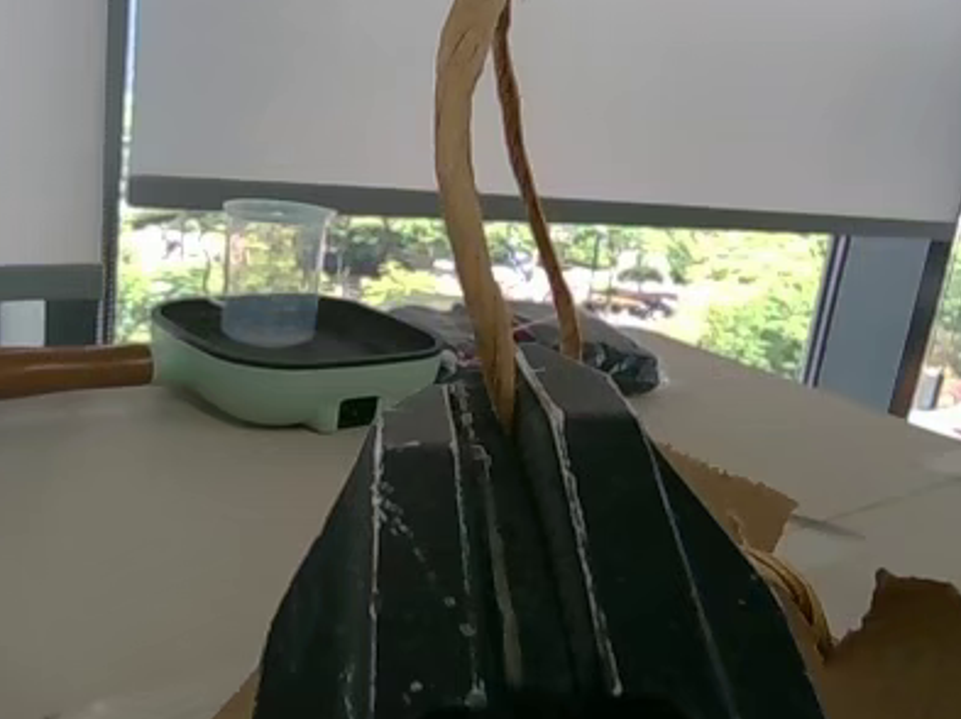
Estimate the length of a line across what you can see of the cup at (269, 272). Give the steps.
Real size ≈ 6.4 cm
Edges: (226, 271), (319, 274)
Apparent size = √((319 - 226)² + (274 - 271)²) = 93 px
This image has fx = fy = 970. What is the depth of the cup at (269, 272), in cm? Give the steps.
Distance = focal length × real size / apparent size = 970 × 6.4 / 93 = 66.8 cm
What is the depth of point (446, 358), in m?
0.656
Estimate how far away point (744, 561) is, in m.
0.065
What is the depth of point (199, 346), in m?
0.603
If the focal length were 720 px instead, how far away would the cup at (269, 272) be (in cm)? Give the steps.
Distance = focal length × real size / apparent size = 720 × 6.4 / 93 = 49.5 cm
